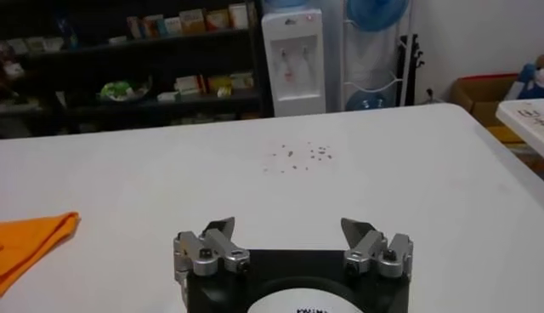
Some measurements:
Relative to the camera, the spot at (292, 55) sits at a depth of 147 cm.
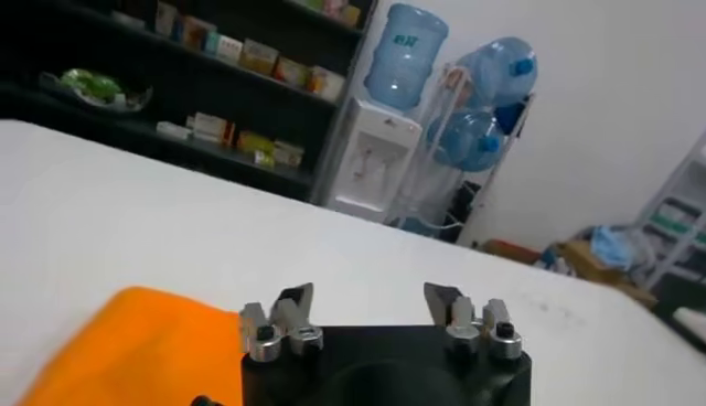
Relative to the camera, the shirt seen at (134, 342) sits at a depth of 26 cm.
